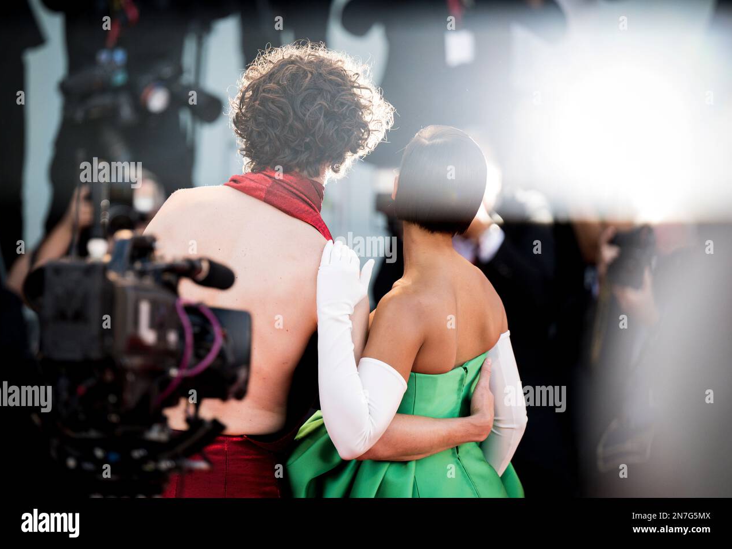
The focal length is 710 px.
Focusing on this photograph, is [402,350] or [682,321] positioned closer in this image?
[402,350]

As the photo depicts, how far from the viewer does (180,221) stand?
2197mm

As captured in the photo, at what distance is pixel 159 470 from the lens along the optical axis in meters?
2.05

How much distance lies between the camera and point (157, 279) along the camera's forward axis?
78.3 inches

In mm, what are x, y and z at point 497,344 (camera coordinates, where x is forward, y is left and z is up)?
(2363, -436, -231)

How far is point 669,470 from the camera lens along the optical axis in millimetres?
2702

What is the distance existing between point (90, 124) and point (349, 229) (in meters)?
1.02

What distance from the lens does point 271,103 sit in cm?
225

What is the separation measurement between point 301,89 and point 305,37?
1.33ft

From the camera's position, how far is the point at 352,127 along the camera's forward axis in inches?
90.8

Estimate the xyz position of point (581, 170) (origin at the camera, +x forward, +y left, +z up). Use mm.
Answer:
(2647, -801, 385)

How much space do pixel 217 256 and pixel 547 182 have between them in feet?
4.12

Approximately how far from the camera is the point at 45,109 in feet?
8.44

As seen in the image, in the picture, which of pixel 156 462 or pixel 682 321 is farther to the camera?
pixel 682 321

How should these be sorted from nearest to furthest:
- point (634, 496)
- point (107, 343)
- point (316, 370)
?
1. point (107, 343)
2. point (316, 370)
3. point (634, 496)

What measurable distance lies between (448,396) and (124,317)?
1.00m

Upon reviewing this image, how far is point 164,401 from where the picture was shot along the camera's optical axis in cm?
202

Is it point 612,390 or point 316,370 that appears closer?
point 316,370

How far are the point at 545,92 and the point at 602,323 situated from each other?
0.90 metres

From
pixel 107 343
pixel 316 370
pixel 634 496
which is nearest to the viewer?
pixel 107 343

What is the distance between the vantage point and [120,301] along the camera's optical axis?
1.88 metres

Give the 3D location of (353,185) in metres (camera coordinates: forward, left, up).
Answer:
(2.57, 0.04, 0.32)

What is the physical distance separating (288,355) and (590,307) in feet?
4.03
